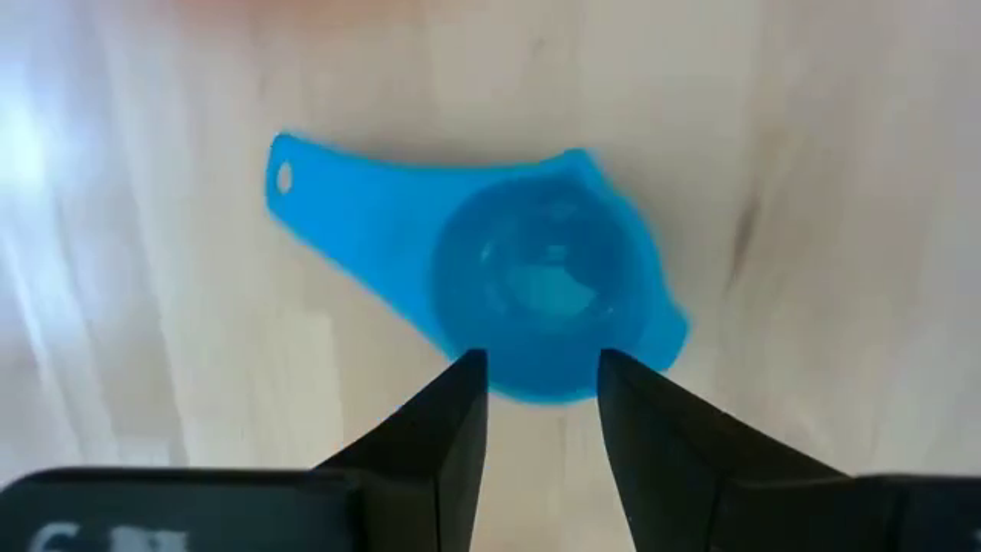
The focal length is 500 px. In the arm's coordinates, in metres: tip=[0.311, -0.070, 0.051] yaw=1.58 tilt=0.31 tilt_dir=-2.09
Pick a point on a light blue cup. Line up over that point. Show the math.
Light blue cup: pixel (506, 252)
Going straight down, the gripper lands at: (570, 312)
Offset right in the image ≈ -0.021 m
Offset up in the image ≈ 0.018 m
Image right, in the arm's axes = (cos(yaw), sin(yaw)) = (cos(1.58), sin(1.58)) = (-0.009, 1.000)
Image up, in the arm's axes = (-sin(yaw), cos(yaw)) = (-1.000, -0.009)
Move = offset right · image right + offset up · image up = -0.021 · (-0.009, 1.000) + 0.018 · (-1.000, -0.009) = (-0.018, -0.021) m
Goal = tip + move = (0.311, -0.070) + (-0.018, -0.021) = (0.293, -0.091) m
Distance to move = √((-0.018)² + (-0.021)²) = 0.028 m
Lined up before moving (within 0.02 m)? 0.028 ≥ 0.02, so no
